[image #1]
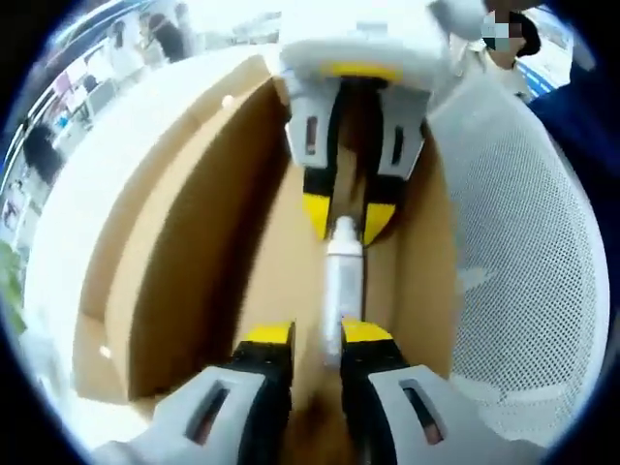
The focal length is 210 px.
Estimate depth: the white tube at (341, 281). 5.4 inches
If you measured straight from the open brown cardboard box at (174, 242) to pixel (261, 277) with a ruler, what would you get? 3.2 inches
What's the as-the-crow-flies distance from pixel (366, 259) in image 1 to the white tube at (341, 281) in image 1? 1.6 inches
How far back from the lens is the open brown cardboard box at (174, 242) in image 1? 3.9 inches
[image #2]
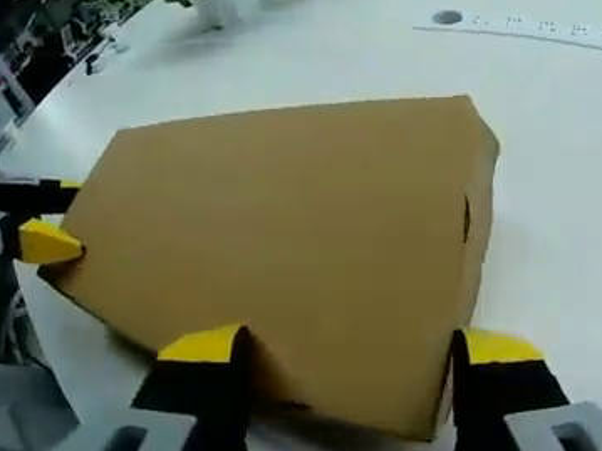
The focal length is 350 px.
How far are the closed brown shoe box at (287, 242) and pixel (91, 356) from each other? 11.0 inches
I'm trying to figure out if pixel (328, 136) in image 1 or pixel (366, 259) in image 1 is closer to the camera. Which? Pixel (328, 136) in image 1
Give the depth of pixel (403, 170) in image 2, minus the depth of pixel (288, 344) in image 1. 2.1 inches
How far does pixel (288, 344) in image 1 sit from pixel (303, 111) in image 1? 5.0 inches
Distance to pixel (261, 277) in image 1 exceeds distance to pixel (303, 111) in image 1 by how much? 2.2 inches
